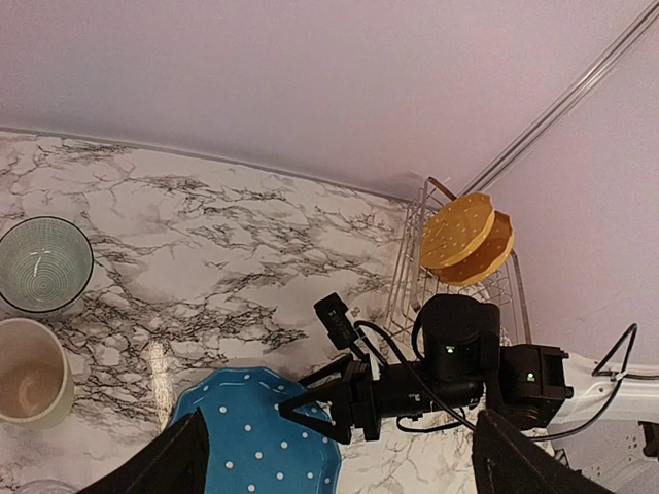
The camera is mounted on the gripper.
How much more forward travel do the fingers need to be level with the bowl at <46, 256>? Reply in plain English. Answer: Something like 0.215 m.
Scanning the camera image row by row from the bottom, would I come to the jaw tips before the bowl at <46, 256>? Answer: Yes.
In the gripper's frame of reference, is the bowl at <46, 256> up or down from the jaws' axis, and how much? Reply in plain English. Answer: Go 0.045 m down.
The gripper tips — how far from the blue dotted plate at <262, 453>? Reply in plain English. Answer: Looks like 0.291 m.
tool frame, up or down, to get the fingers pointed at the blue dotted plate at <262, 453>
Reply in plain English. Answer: Move the gripper down.
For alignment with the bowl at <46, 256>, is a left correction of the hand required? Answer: Yes
